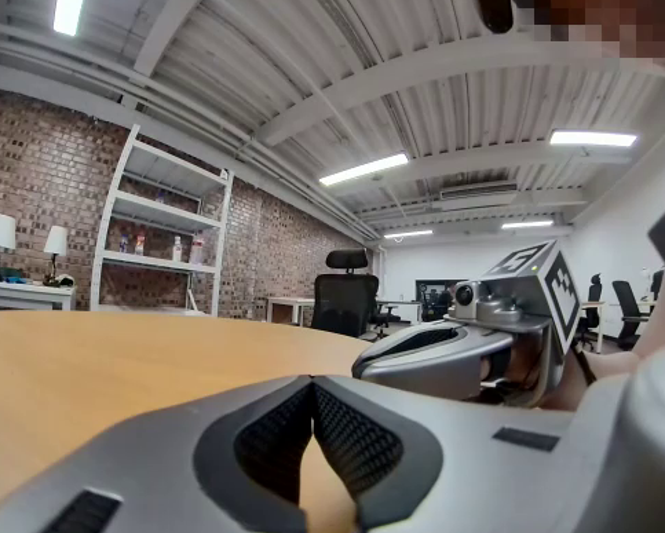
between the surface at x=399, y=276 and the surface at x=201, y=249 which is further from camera The surface at x=399, y=276.
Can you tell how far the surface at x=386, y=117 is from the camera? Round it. Roughly 226 cm.
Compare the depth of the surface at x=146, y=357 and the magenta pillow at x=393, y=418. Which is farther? Magenta pillow not visible.
